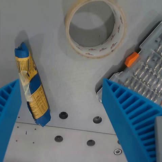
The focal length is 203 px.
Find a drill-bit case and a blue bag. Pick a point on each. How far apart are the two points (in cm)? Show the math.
Drill-bit case: pixel (144, 74), depth ≈ 35.6 cm
Blue bag: pixel (32, 88), depth ≈ 34.9 cm
Offset in the image plane ≈ 19.5 cm
Depth offset = 35.6 − 34.9 = 0.7 cm
Total distance = √(offset in the image plane² + depth offset²) = √(19.5² + 0.7²) = 19.5 cm
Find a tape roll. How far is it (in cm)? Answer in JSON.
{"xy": [96, 28], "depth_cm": 33.9}
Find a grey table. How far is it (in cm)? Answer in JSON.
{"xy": [63, 74], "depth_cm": 37.3}
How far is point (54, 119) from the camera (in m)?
0.416
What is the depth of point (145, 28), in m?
0.339
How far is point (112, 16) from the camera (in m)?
0.331
